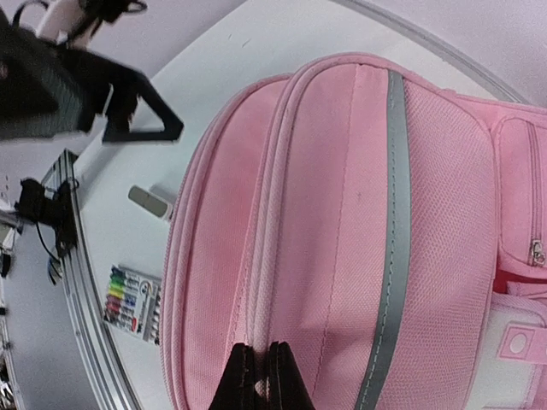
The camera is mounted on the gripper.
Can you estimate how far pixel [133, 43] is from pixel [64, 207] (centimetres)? 41.1cm
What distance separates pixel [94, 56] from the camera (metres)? 0.163m
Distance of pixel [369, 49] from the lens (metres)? 0.410m
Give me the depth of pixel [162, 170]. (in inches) 19.6in
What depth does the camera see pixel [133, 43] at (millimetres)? 552mm
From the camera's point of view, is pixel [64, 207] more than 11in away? Yes
